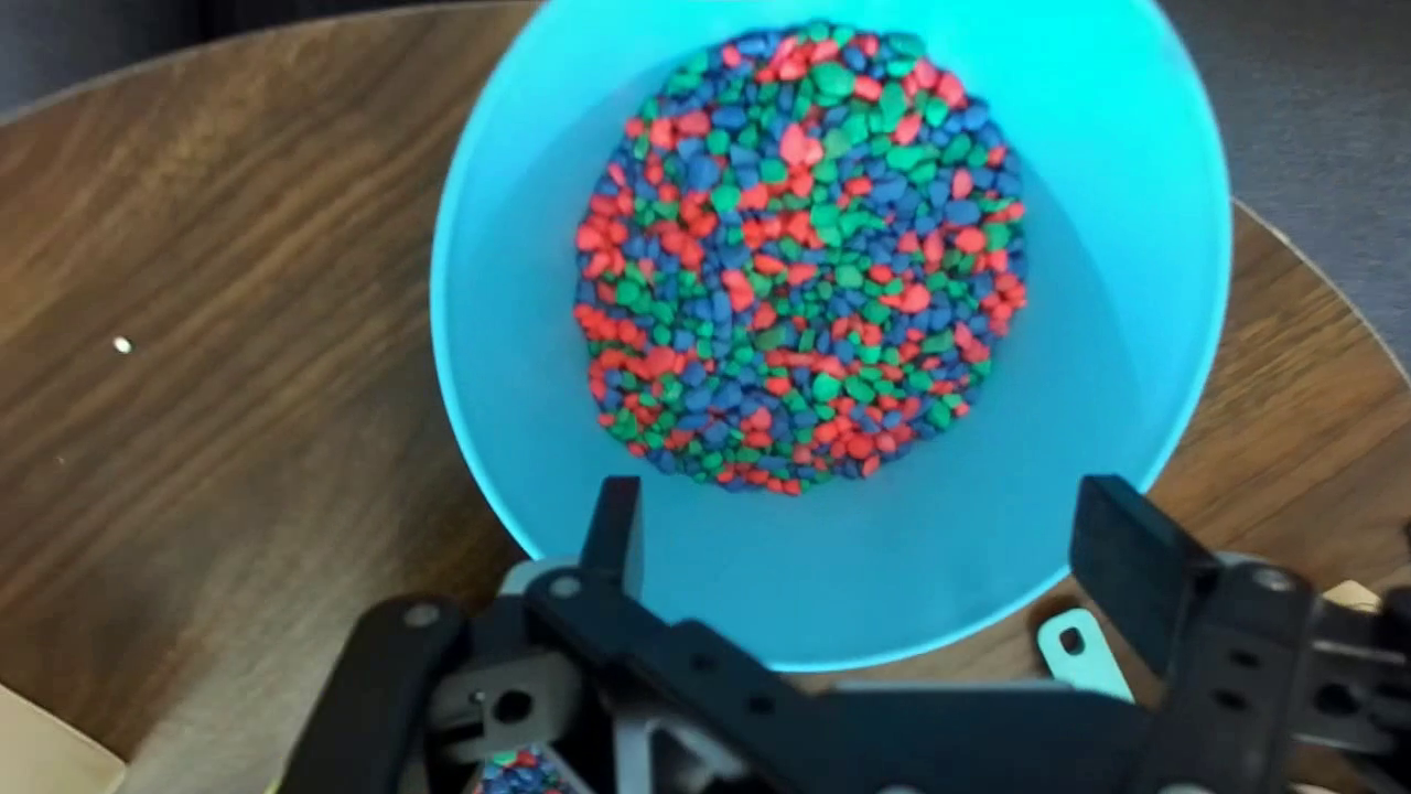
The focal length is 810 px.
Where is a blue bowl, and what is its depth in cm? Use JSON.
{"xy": [844, 577], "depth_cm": 22.9}
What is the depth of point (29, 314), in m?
0.222
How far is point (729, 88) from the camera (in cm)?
20.6
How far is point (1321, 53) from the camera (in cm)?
89.5
